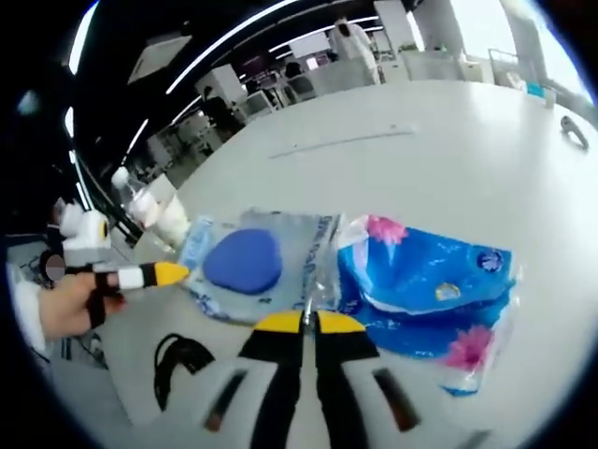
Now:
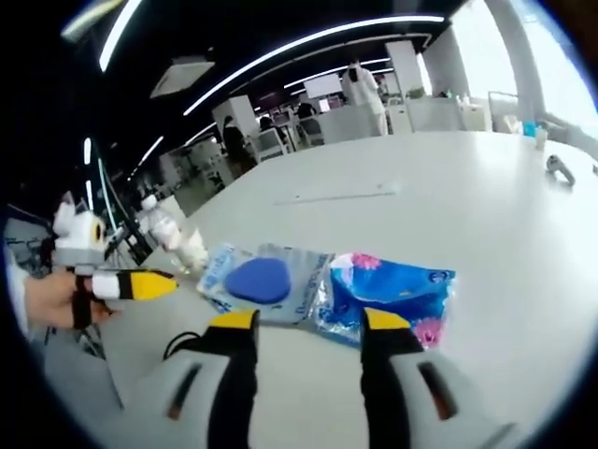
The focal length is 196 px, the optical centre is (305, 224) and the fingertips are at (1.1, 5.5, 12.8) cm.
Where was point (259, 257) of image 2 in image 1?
[242, 228]
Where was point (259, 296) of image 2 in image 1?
[242, 284]
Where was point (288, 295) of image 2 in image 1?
[278, 282]
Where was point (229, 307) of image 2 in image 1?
[207, 300]
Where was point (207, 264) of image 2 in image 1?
[184, 243]
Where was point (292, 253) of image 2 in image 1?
[282, 220]
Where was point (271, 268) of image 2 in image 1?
[256, 244]
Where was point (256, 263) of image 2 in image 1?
[238, 236]
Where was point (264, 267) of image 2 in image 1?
[248, 241]
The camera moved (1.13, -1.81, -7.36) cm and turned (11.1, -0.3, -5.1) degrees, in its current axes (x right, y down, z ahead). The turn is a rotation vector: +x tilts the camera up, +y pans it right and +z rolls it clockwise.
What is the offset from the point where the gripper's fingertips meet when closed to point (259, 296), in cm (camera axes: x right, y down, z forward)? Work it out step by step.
In image 1: (242, 284)
Lens distortion: too large to triangulate
Estimated depth ≈ 23.3 cm
Right of the camera ≈ -5.9 cm
Down from the camera ≈ 9.0 cm
From the fingertips = (right, down, depth) - fingertips = (-5.9, 9.0, 23.3) - (1.1, 5.5, 12.8) = (-7.0, 3.5, 10.5) cm
Between the fingers? no
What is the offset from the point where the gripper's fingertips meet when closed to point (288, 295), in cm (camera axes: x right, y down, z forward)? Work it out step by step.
In image 1: (278, 282)
Lens distortion: too large to triangulate
Estimated depth ≈ 22.5 cm
Right of the camera ≈ -2.1 cm
Down from the camera ≈ 8.4 cm
From the fingertips = (right, down, depth) - fingertips = (-2.1, 8.4, 22.5) - (1.1, 5.5, 12.8) = (-3.2, 2.9, 9.7) cm
Between the fingers? no
